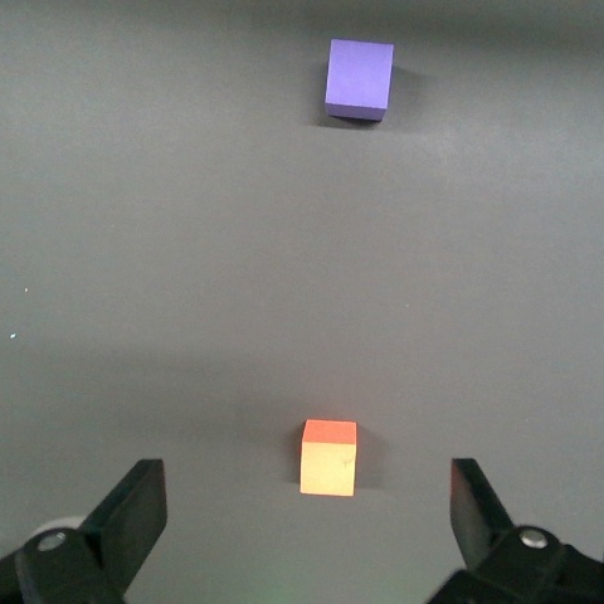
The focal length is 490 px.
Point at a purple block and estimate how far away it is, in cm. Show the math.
Position in the image: (359, 69)
Endpoints: (327, 77), (388, 83)
Span in pixels = √((388 − 327)² + (83 − 77)²) = 61 px
Real span ≈ 6.0 cm
Depth = focal length × real span ÷ span in pixels = 490 × 6.0 ÷ 61 = 48.2 cm
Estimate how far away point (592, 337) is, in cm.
56.3
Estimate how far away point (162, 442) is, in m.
0.606
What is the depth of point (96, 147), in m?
0.548
